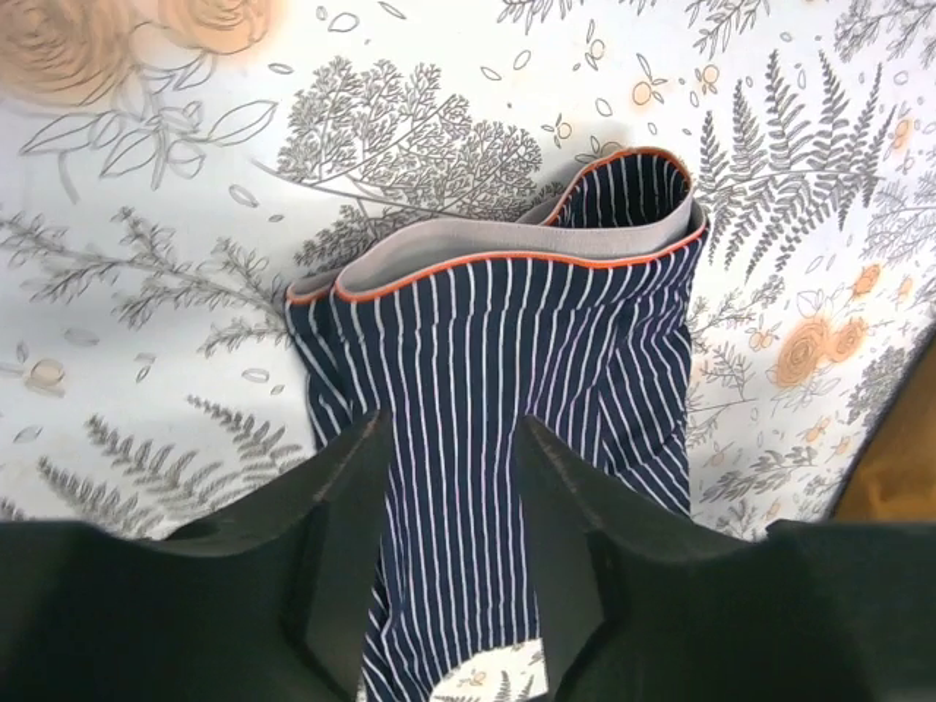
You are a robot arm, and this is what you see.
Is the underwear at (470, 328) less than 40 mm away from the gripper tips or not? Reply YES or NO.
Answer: NO.
